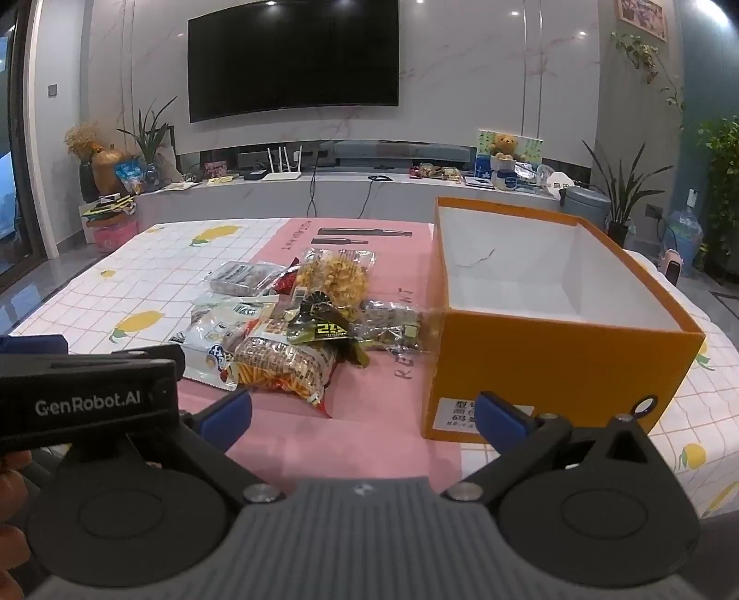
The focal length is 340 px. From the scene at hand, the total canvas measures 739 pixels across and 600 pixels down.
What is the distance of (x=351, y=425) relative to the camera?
27.2 centimetres

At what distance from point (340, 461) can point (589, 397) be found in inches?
7.41

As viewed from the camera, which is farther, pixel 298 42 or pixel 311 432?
pixel 298 42

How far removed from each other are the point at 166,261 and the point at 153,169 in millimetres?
1705

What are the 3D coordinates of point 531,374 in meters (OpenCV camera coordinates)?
(0.107, 0.039, 0.202)

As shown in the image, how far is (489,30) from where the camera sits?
1.26 meters

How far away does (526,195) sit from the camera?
1483mm

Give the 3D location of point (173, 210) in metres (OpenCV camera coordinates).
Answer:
(-1.091, -0.585, 1.716)

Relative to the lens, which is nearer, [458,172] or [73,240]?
[458,172]

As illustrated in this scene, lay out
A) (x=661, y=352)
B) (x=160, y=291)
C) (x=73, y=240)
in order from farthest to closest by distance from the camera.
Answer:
(x=73, y=240) > (x=160, y=291) > (x=661, y=352)

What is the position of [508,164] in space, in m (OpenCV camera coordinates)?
(0.722, -0.748, 1.529)

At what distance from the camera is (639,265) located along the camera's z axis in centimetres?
24.3

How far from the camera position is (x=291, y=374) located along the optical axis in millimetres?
276

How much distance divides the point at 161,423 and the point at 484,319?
165mm

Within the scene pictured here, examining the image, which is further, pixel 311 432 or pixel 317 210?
pixel 317 210

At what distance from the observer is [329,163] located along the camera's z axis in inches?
69.73

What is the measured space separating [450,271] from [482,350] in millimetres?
276

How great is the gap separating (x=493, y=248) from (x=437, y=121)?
1.48m

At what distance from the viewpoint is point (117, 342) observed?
330mm

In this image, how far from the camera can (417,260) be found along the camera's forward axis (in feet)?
1.68

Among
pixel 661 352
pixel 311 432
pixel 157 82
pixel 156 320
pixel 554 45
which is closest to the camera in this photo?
pixel 661 352

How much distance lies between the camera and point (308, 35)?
131.5 centimetres

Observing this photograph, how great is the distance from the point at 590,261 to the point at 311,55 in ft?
5.54
